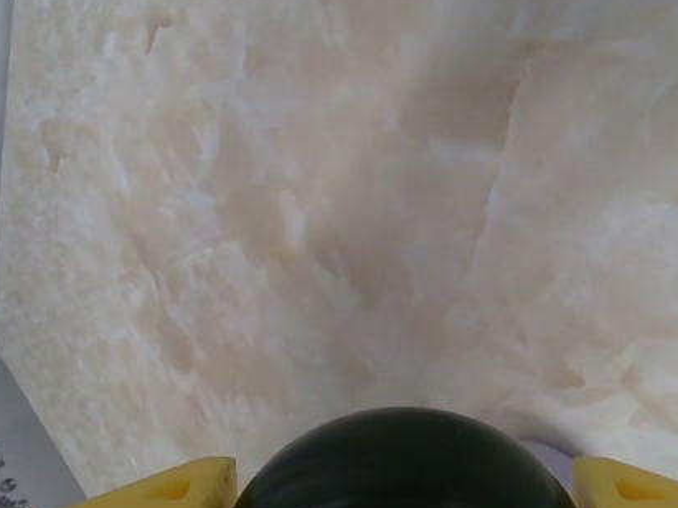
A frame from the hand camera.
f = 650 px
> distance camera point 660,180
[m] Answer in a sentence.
The camera sees point 660,180 at a depth of 0.152 m.
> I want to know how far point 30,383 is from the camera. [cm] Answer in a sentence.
Relative to the camera, point 30,383 sits at a depth of 64.2 cm.
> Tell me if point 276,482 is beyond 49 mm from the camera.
Yes.
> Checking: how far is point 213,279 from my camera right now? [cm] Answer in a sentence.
Point 213,279 appears at a camera distance of 32.4 cm.
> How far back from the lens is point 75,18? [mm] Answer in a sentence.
The camera is separated from point 75,18 by 332 mm.
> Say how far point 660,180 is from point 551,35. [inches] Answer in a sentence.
The distance of point 660,180 from point 551,35 is about 1.8 in.
